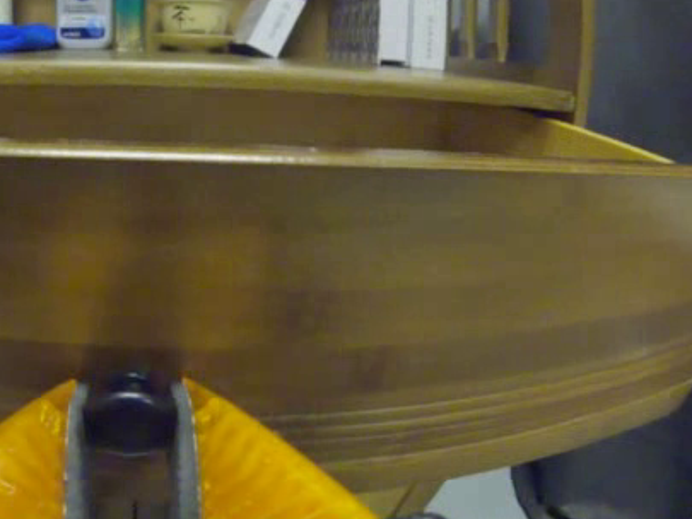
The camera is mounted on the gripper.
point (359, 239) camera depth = 0.147 meters
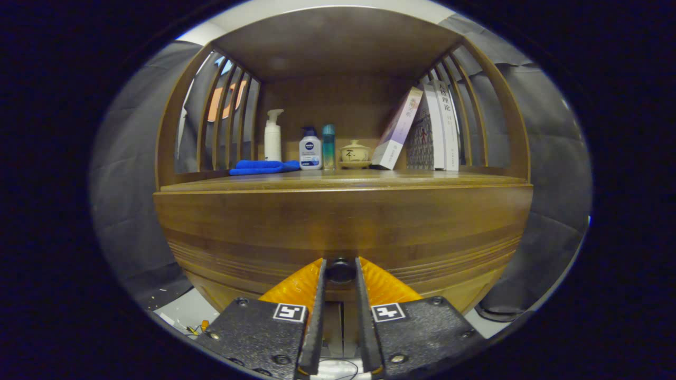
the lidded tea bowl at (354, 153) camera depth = 0.398 meters
